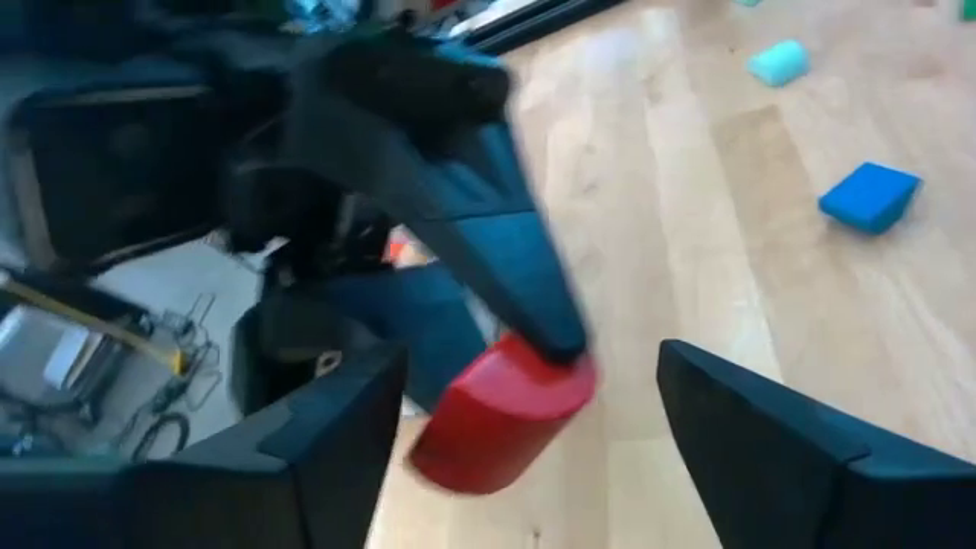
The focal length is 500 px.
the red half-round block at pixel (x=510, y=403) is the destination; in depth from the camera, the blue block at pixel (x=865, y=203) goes closer
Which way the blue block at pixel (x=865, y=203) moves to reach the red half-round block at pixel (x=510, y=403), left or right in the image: left.
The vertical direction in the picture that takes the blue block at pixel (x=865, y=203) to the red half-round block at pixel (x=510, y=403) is down.
